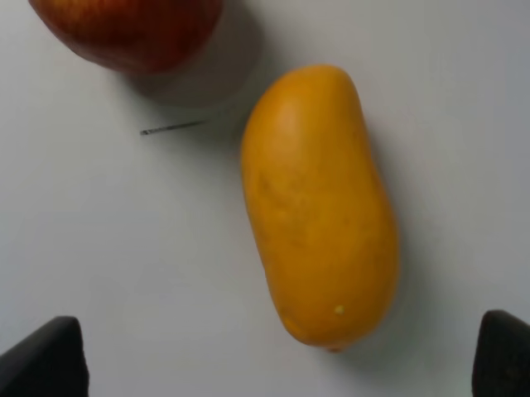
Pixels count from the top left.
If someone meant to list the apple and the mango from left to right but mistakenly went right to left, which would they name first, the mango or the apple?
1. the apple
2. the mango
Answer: 2
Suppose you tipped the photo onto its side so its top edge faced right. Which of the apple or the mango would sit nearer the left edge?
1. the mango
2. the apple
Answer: 1
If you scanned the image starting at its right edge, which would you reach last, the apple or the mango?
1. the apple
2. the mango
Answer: 1
